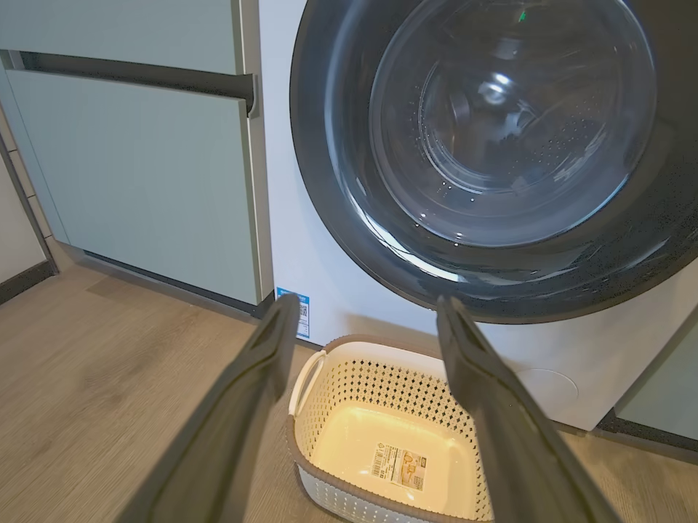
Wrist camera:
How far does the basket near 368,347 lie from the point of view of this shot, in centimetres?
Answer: About 57.8 cm
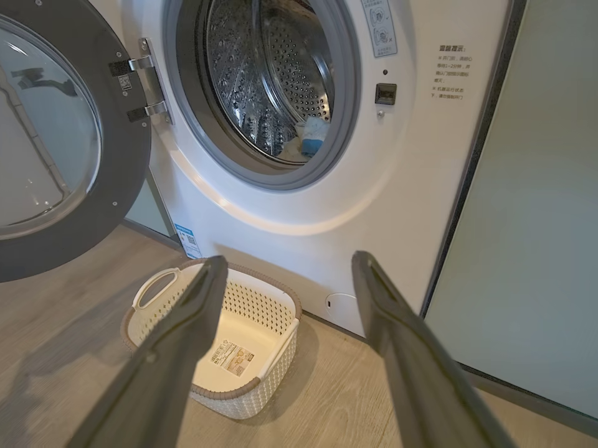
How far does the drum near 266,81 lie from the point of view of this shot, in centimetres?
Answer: About 67.0 cm
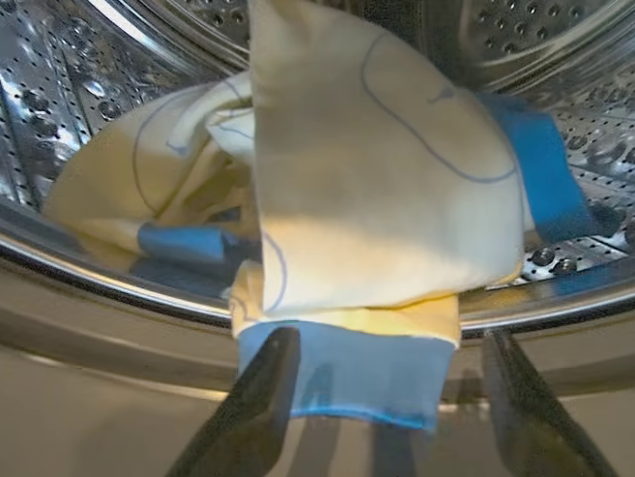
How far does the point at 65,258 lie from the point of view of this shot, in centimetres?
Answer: About 17.6 cm
